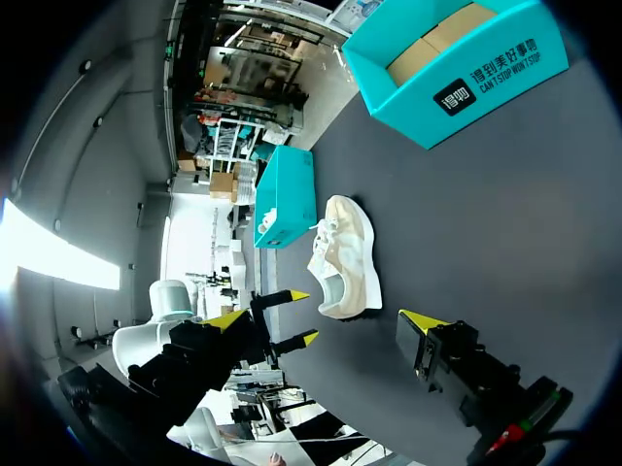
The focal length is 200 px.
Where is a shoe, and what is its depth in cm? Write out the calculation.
Location: (342, 262)
Edge pixels: (310, 260), (371, 253)
Span in the image = √((371 - 310)² + (260 - 253)²) = 61 px
Real span ≈ 12.6 cm
Distance from the camera = focal length · real span / span in the image = 200 · 12.6 / 61 = 41.3 cm
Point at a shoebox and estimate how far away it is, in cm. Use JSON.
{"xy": [411, 83], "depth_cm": 17.7}
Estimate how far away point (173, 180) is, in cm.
412.5
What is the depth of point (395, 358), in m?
0.340
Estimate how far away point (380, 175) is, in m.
0.419
